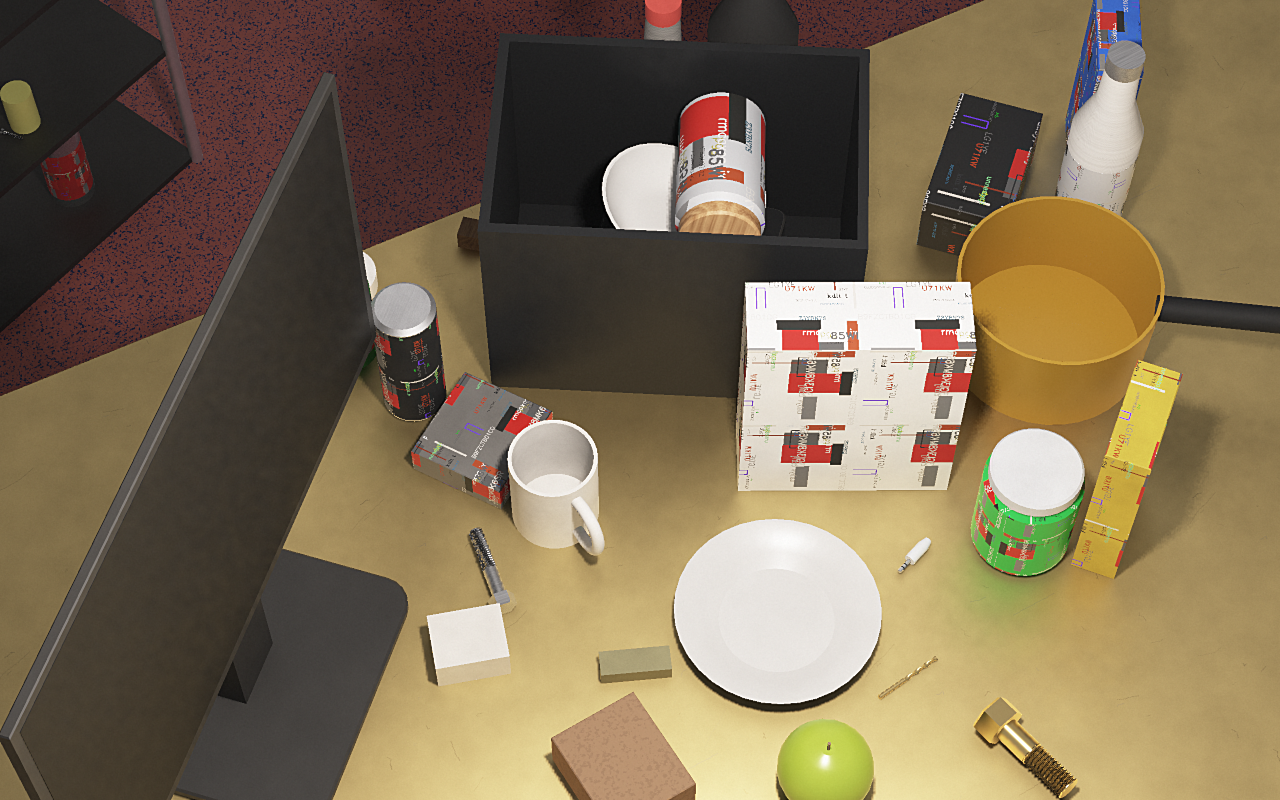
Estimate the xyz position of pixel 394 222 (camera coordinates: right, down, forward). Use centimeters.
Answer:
(-32.6, -23.6, 325.5)

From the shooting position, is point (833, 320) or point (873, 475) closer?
point (833, 320)

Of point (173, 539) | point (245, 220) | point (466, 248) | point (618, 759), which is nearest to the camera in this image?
point (173, 539)

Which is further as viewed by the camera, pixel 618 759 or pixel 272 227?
pixel 618 759

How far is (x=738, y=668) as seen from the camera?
191.5 cm

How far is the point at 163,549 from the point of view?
1.59 m

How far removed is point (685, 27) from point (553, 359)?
150.1cm

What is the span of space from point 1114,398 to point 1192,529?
5.11 inches

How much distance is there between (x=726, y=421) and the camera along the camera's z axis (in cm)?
204.8

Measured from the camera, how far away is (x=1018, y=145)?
212.5 centimetres

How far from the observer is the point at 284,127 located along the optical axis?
131.53 inches

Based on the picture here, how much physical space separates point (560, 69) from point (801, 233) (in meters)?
0.28

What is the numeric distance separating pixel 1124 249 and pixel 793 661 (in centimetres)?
46.1

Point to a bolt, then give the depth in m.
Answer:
(491,572), 1.953 m

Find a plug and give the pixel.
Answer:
(915, 553)

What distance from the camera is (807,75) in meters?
2.00

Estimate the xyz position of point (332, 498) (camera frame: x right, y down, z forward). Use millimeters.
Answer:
(-252, 81, 2007)

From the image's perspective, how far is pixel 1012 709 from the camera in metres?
1.87

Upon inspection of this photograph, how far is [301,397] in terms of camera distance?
5.899ft
